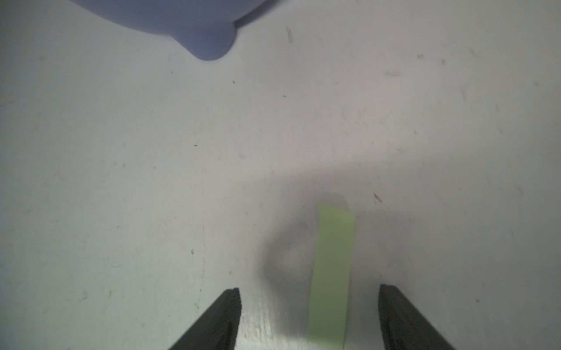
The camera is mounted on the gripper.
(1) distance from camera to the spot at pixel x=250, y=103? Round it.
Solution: I'd say 12 cm.
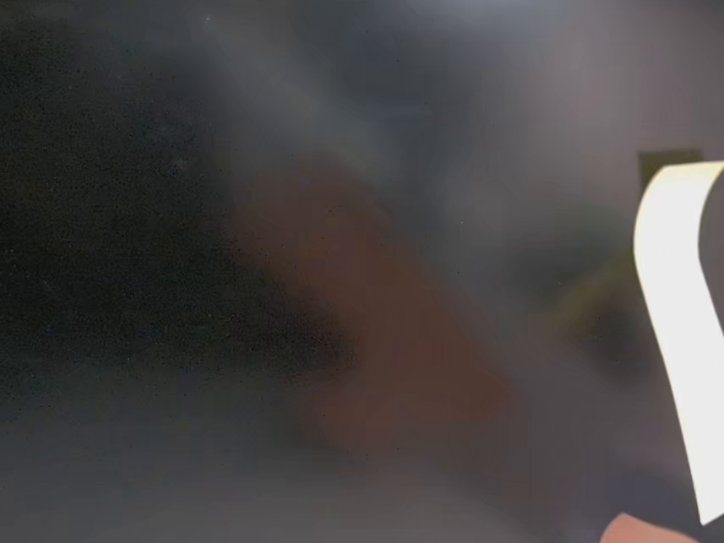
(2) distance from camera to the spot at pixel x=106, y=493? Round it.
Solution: I'd say 9 cm.
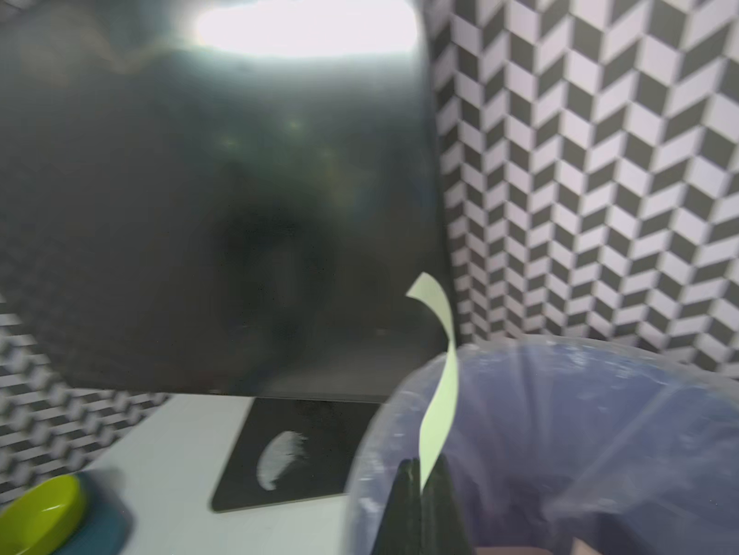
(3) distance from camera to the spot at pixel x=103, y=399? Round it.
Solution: I'd say 63 cm.
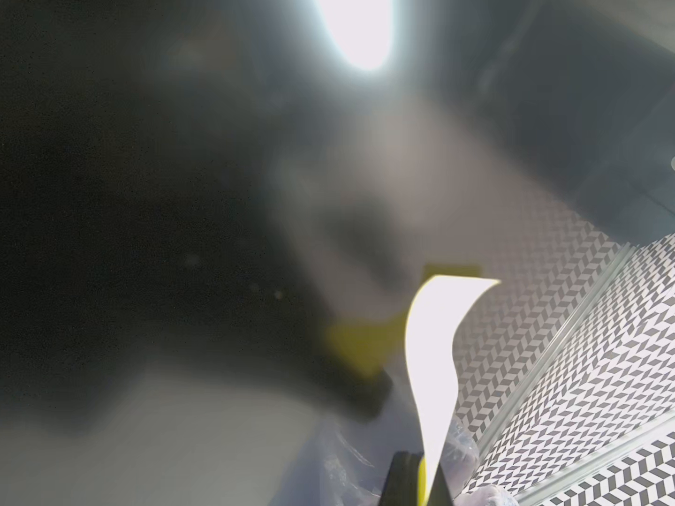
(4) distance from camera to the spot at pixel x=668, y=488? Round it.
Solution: I'd say 53 cm.
